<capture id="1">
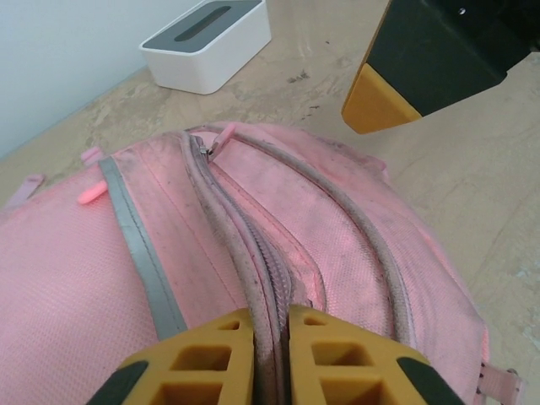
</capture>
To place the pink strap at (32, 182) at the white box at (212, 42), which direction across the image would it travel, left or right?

right

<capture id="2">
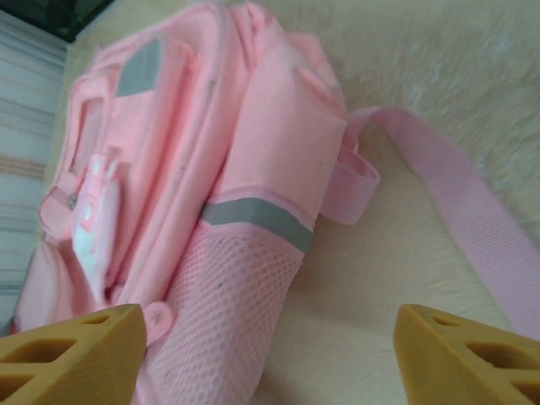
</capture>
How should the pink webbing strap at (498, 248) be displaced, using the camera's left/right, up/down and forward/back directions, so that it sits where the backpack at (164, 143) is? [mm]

163 mm left / 54 mm up / 37 mm forward

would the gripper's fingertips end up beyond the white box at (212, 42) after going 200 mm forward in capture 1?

no

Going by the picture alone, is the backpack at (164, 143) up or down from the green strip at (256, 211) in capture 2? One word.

up

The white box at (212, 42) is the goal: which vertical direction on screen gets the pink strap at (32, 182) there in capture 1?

up

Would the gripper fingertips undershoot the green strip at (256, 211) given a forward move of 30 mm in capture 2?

yes

